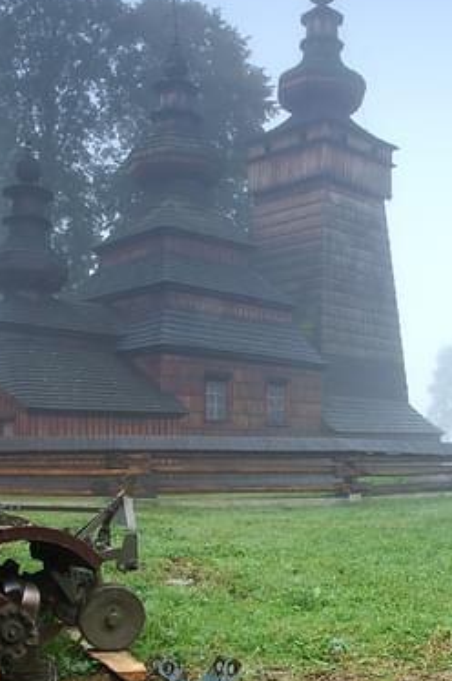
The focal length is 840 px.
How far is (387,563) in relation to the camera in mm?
9807

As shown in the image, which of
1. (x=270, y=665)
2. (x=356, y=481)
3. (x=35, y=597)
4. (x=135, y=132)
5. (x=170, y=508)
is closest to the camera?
(x=35, y=597)

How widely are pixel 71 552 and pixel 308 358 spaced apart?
81.7 feet

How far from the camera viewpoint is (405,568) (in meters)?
9.41

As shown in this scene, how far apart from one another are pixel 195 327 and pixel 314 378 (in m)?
5.08

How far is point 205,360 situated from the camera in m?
27.8

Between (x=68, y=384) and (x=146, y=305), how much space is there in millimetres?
4907

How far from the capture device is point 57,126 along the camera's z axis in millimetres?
45094

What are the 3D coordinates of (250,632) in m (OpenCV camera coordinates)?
(0.19, 2.34, 6.53)

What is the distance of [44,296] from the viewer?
103ft

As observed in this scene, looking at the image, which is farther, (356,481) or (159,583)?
(356,481)

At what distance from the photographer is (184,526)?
511 inches

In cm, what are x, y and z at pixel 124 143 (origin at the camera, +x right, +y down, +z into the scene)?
(-525, -1026, 4674)

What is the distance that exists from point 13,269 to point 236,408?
30.6 feet

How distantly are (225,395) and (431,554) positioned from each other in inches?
707

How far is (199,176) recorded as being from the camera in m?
34.1

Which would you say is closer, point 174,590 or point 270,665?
point 270,665

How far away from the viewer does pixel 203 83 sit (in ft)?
149

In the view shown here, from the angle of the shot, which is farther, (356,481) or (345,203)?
(345,203)

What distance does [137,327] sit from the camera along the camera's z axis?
2844 cm

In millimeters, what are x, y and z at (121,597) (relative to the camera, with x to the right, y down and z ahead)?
(-693, 1682, 5413)

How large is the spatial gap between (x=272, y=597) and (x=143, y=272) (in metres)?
22.7

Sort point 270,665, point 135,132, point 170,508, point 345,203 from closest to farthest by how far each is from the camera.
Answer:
point 270,665, point 170,508, point 345,203, point 135,132
